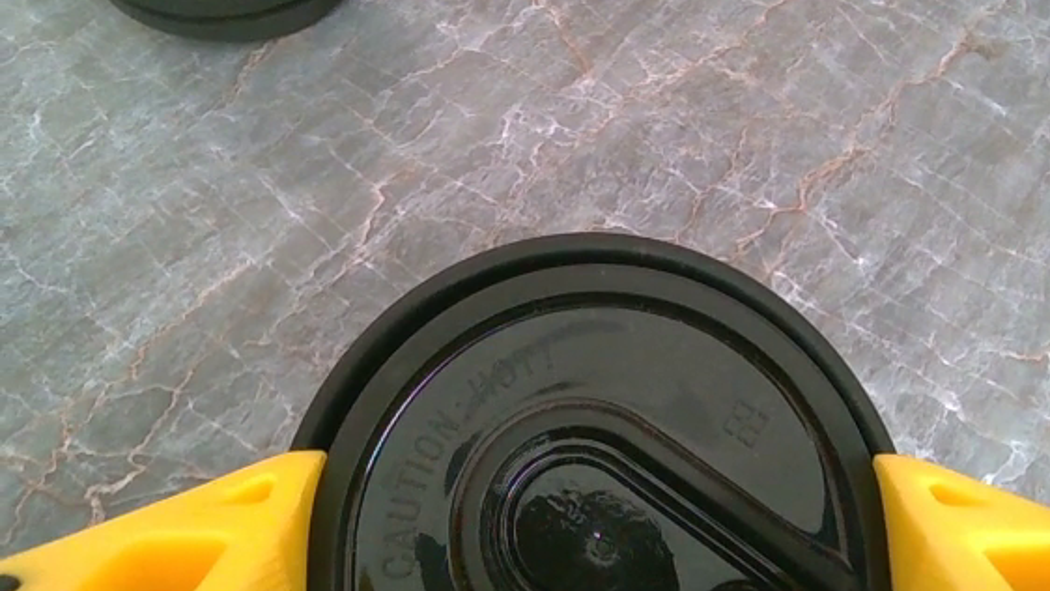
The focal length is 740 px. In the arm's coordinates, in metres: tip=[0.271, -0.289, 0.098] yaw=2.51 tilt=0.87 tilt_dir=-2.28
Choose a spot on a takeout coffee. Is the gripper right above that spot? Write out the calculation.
Takeout coffee: pixel (598, 474)
Where the gripper would land: (598, 504)
Gap right in the image ≈ 0.000 m
Gap up in the image ≈ 0.004 m
Image right, in the arm's axes = (cos(yaw), sin(yaw)) = (cos(2.51), sin(2.51)) = (-0.807, 0.590)
Image up, in the arm's axes = (-sin(yaw), cos(yaw)) = (-0.590, -0.807)
Move = gap right * image right + gap up * image up = 0.000 * (-0.807, 0.590) + 0.004 * (-0.590, -0.807) = (-0.002, -0.003) m
New position = tip + move = (0.271, -0.289) + (-0.002, -0.003) = (0.269, -0.292) m
Distance to move = sqrt((-0.002)^2 + (-0.003)^2) = 0.004 m
Lined up (within 0.02 m)? 0.004 < 0.02, so yes
